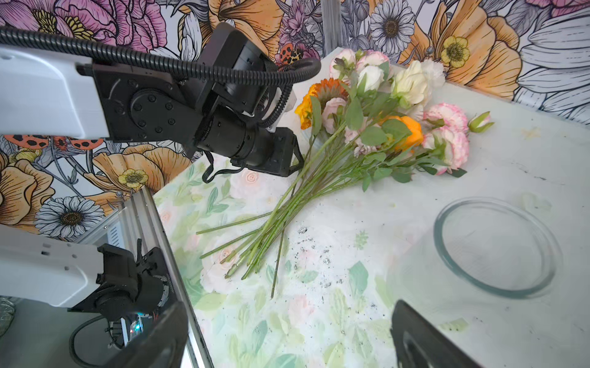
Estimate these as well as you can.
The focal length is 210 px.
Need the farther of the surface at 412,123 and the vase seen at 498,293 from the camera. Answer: the surface at 412,123
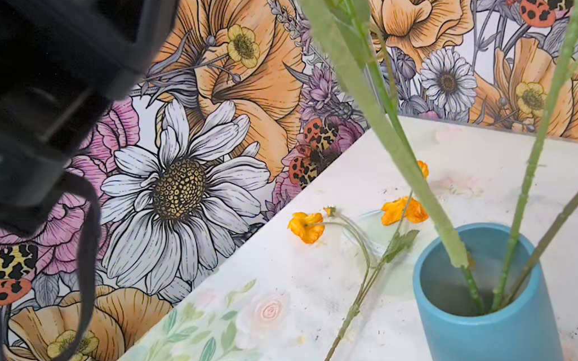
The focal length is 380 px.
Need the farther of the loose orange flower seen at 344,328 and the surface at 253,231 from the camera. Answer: the surface at 253,231
